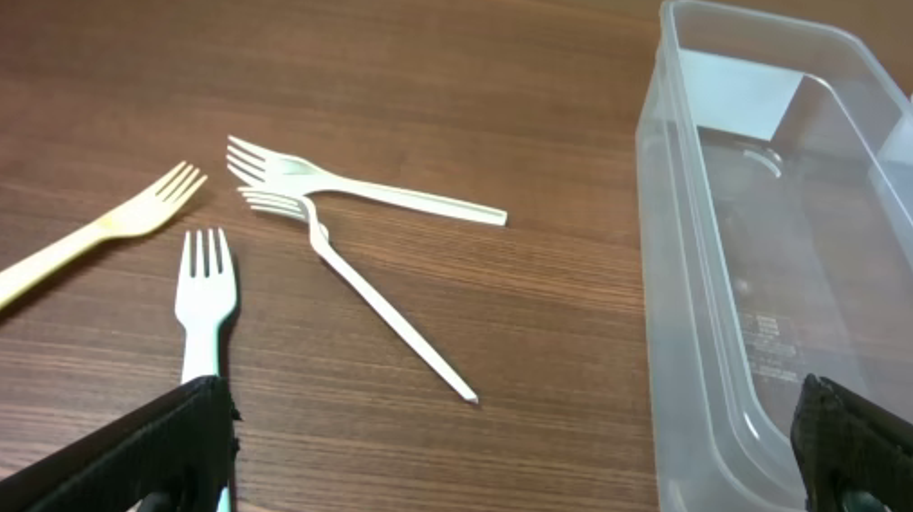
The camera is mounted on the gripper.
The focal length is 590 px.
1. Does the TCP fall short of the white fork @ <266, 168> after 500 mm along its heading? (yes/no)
no
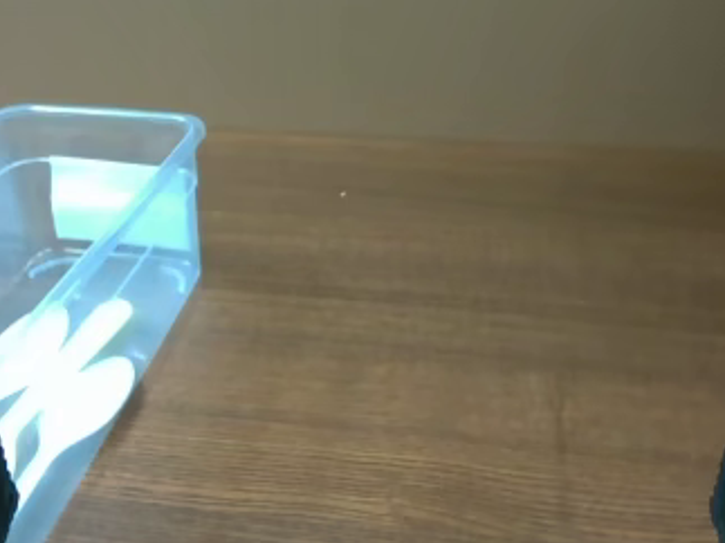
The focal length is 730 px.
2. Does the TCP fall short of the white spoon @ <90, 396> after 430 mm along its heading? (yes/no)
no
